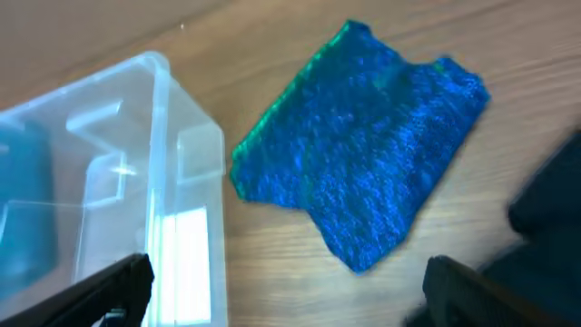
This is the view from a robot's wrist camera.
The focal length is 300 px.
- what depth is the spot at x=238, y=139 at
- 15.2 inches
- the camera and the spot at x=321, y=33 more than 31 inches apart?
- No
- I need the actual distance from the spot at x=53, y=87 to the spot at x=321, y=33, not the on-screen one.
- 21.6 inches
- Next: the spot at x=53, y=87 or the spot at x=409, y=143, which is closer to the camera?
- The spot at x=409, y=143
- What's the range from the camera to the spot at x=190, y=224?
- 14.4 inches
